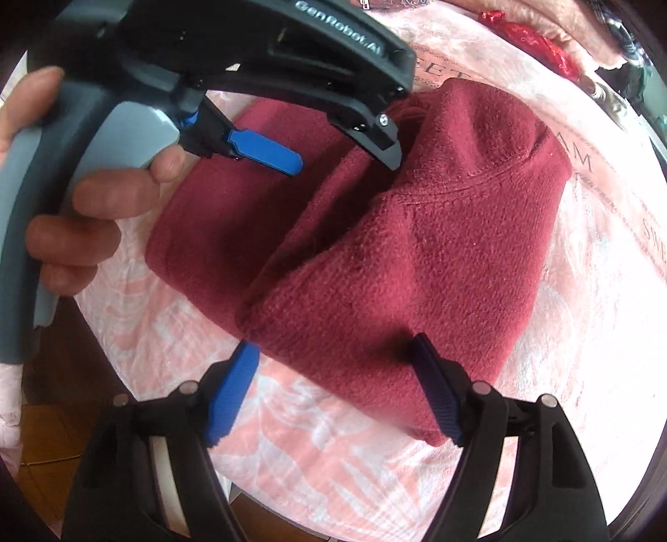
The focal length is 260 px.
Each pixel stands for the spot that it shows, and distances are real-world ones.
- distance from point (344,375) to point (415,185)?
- Close to 11.2 cm.
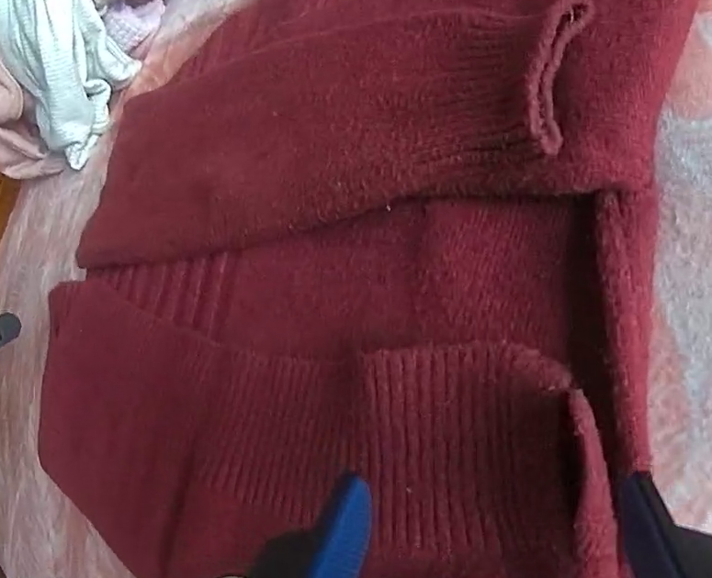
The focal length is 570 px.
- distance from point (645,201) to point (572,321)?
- Close to 4.8 cm.
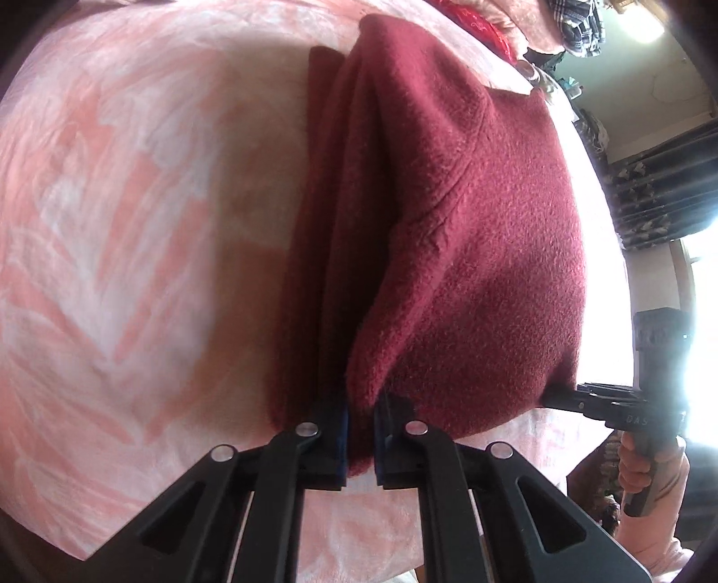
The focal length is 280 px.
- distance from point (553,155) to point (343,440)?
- Close to 23.5 cm.
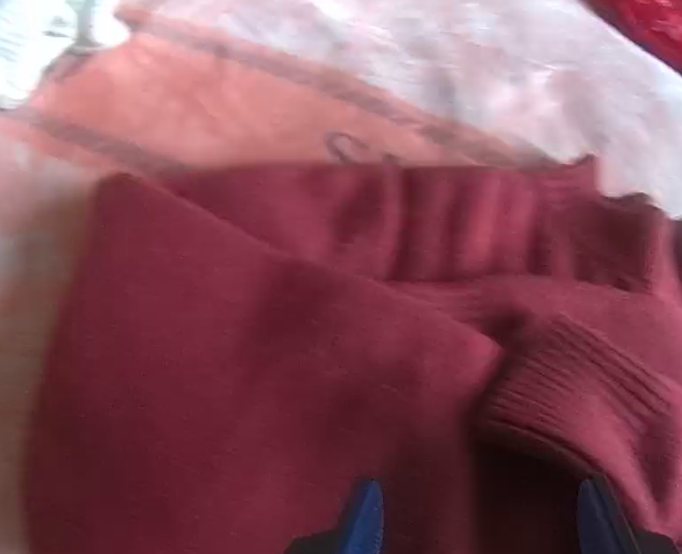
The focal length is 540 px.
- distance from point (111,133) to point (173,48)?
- Close to 8.4 cm.
